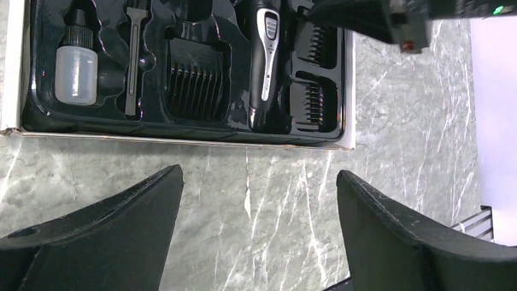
If you subtract the horizontal image position of the small bottle seen at (x=77, y=65) from that of the hair clipper, measured from the left edge, is the result positive? Answer: yes
If the hair clipper were nudged slightly leftward in the image, would it get farther sideways from the small bottle seen at (x=77, y=65)? Answer: no
Would a depth camera at this viewpoint give the small bottle seen at (x=77, y=65) a greater depth reading than the hair clipper? Answer: no
